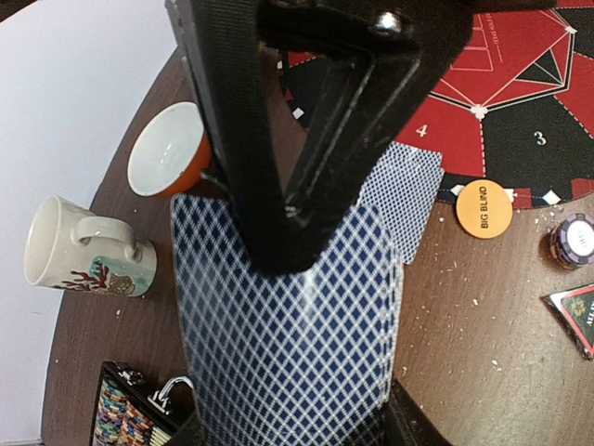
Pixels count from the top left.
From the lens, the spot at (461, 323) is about 21.3cm away.
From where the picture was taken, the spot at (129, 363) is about 31.7cm away.
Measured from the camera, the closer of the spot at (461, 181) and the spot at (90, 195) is the spot at (461, 181).
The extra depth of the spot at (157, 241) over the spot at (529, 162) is 12.9cm.
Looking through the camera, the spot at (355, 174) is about 7.1cm away.
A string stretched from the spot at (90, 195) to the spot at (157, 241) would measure 21.4cm.
